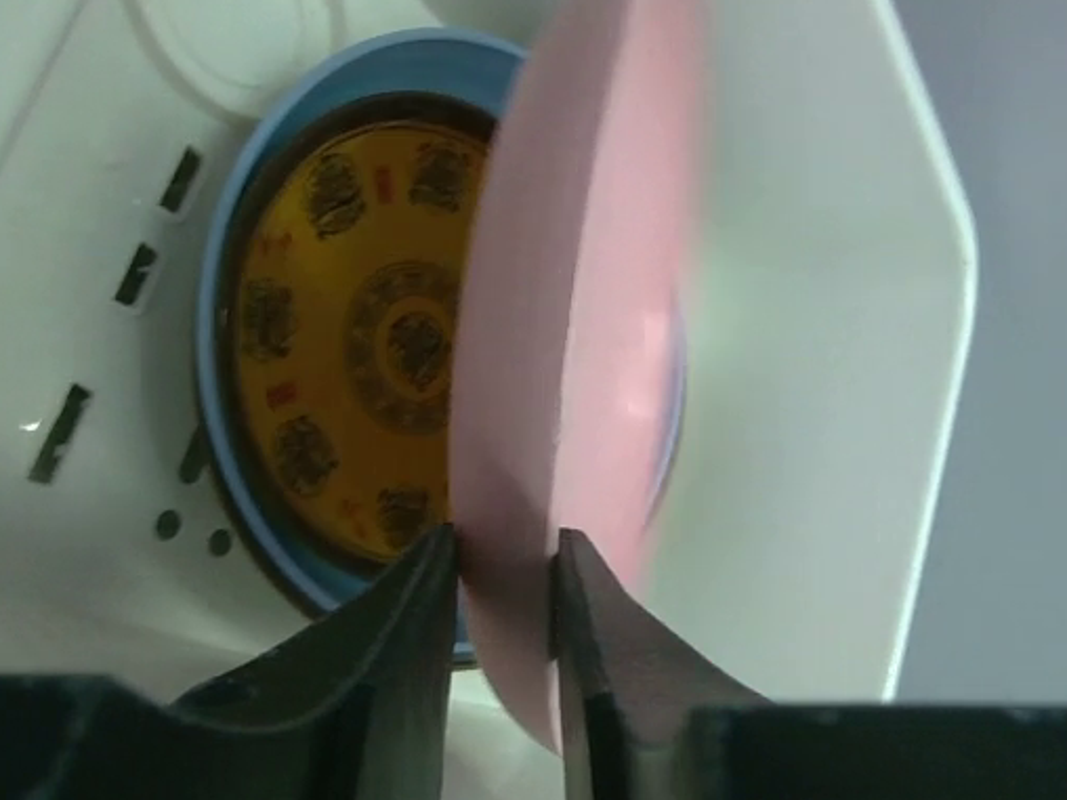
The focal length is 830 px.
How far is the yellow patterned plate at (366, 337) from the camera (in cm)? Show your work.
Real size ≈ 12.8 cm
Edges: (316, 542), (369, 98)
Apparent size = √((369 − 316)² + (542 − 98)²) = 447 px
Depth = focal length × real size / apparent size = 830 × 12.8 / 447 = 23.8 cm
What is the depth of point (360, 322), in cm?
24.9
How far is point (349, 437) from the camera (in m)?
0.250
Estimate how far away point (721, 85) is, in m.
0.300
